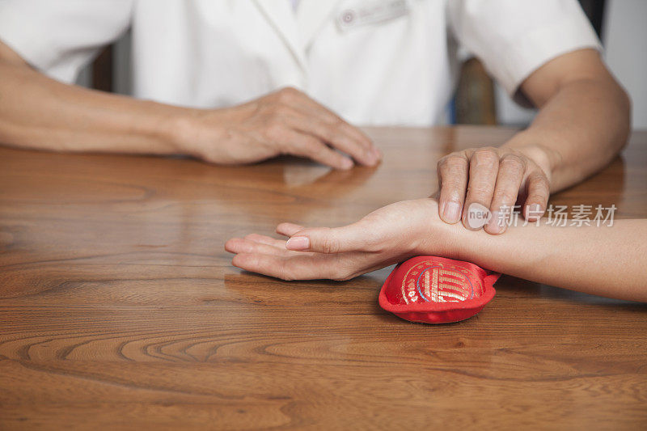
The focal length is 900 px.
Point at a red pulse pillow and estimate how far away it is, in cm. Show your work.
Position in the image: (436, 289)
Opposite edges: (379, 293), (492, 288)
Size in the image = √((492 - 379)² + (293 - 288)²) = 113 px
Physical size ≈ 9.5 cm
Distance from the camera = focal length · physical size / size in the image = 900 · 9.5 / 113 = 75.7 cm
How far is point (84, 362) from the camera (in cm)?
69.1
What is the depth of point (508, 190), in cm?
83.6
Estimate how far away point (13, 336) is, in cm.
72.2
